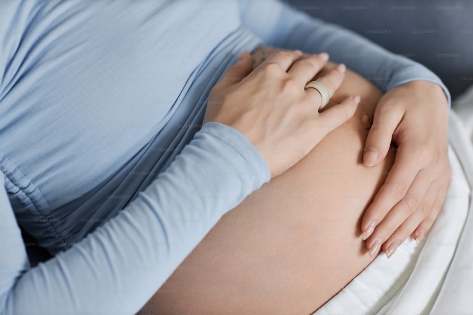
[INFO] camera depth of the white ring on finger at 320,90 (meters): 0.391
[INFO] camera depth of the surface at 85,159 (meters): 0.369
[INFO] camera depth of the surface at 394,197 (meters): 0.386
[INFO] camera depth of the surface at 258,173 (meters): 0.340
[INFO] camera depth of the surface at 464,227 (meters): 0.425
